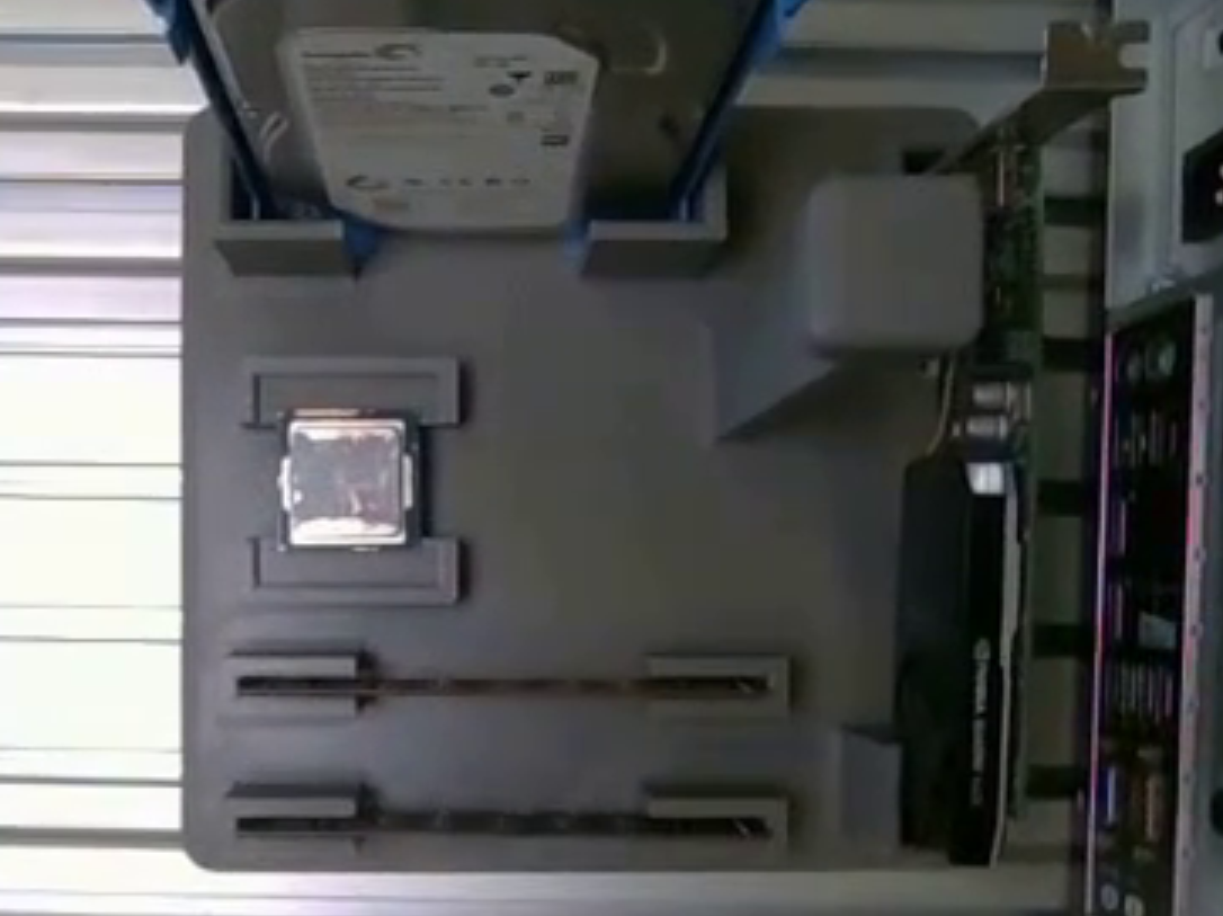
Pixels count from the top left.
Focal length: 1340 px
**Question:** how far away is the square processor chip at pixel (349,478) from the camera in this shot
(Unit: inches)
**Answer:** 13.6 inches

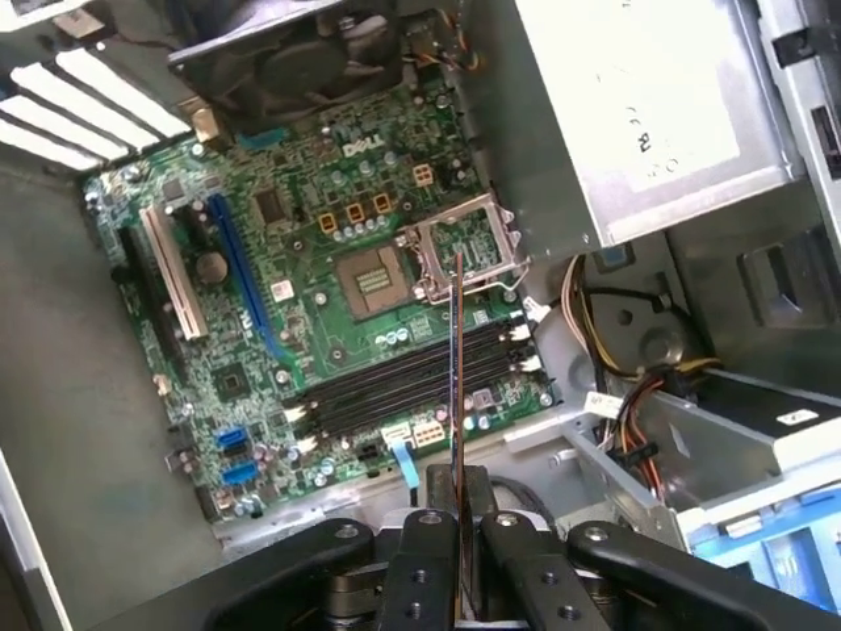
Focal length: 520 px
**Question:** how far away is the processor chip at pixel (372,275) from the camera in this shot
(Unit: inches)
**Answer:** 13.3 inches

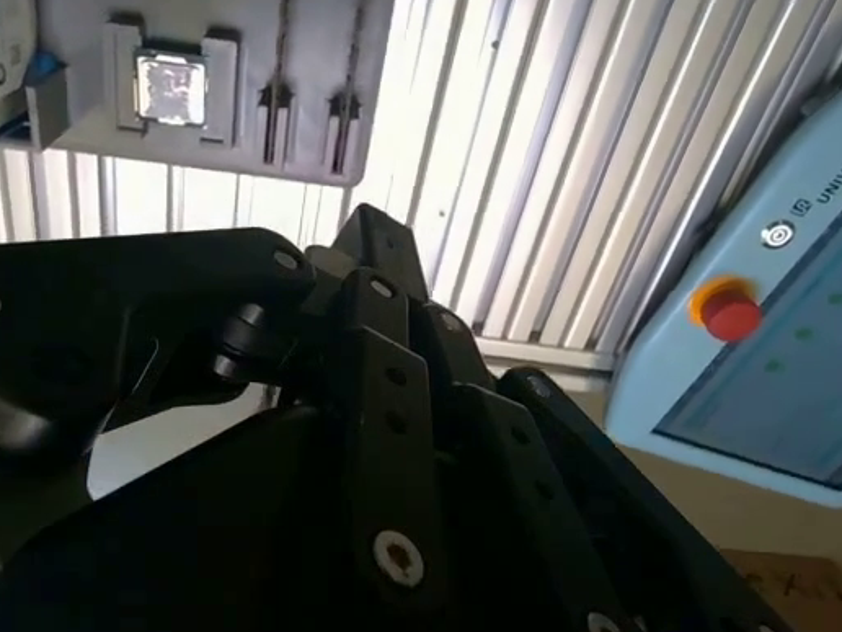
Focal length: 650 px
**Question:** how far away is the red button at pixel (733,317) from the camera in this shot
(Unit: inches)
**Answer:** 13.9 inches

